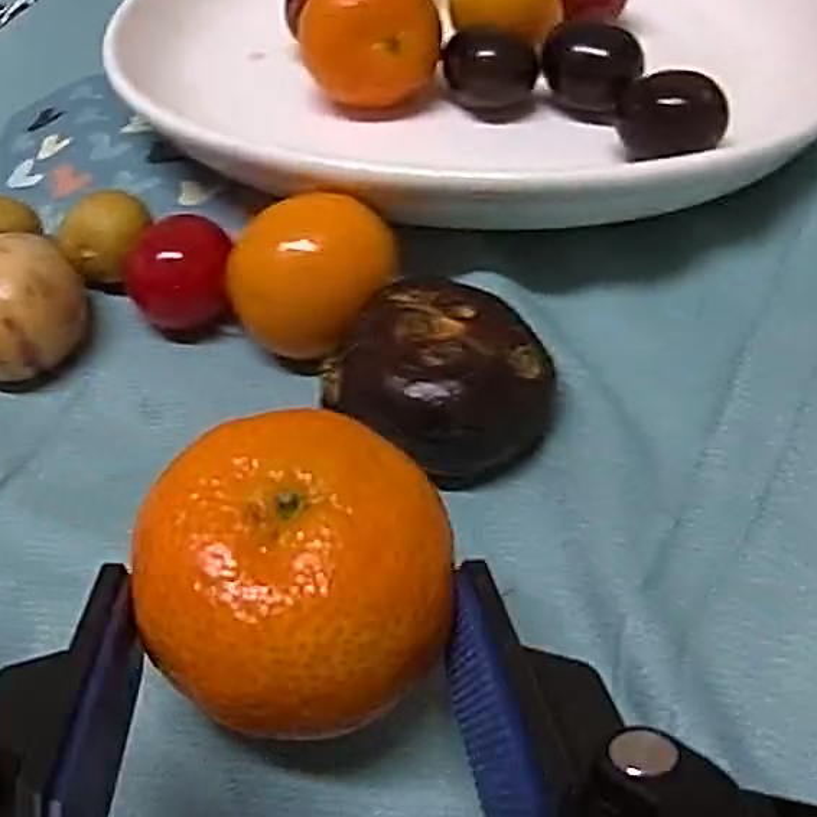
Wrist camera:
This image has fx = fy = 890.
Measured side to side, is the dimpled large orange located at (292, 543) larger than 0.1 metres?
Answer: no
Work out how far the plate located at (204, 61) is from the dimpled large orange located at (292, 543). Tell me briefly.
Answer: Looks like 0.247 metres.
